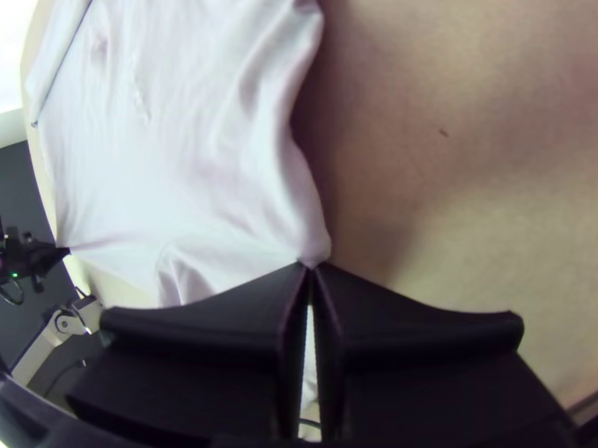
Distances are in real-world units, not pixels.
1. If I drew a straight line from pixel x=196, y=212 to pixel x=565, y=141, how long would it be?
0.196 metres.
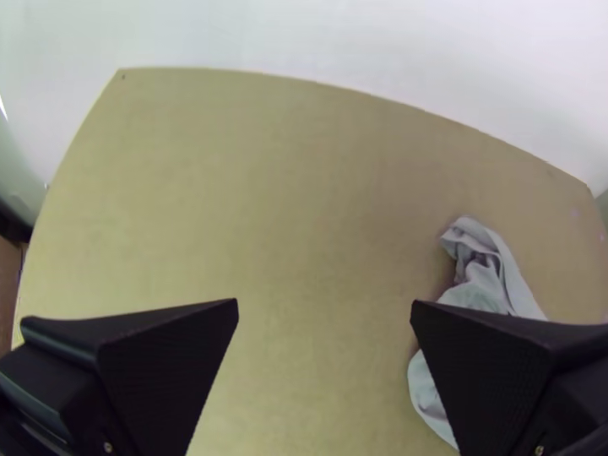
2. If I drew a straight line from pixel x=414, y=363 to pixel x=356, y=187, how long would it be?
0.207 metres.
